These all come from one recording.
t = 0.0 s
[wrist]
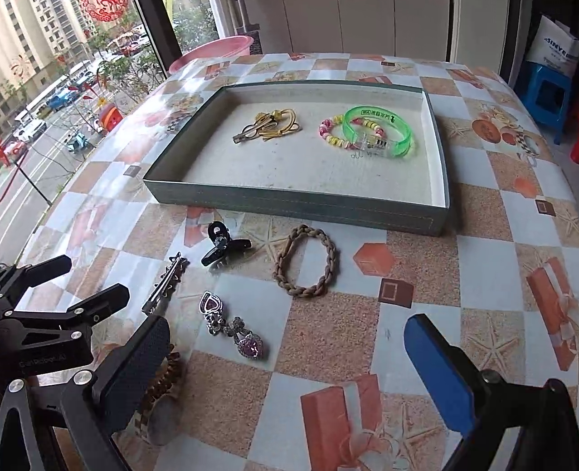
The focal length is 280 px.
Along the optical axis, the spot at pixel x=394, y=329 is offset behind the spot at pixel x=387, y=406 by 3 centimeters.
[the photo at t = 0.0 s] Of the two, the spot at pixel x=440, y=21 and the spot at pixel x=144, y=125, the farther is the spot at pixel x=440, y=21.
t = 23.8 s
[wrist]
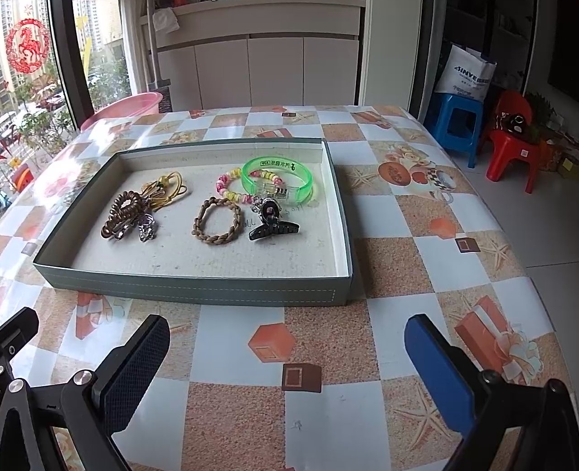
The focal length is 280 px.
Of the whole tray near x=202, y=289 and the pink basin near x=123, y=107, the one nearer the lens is the whole tray.
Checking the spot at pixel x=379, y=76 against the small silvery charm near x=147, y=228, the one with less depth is the small silvery charm near x=147, y=228.
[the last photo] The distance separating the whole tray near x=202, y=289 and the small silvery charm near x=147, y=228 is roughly 11 centimeters.
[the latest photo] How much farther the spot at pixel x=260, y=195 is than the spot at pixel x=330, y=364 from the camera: 10 centimeters.
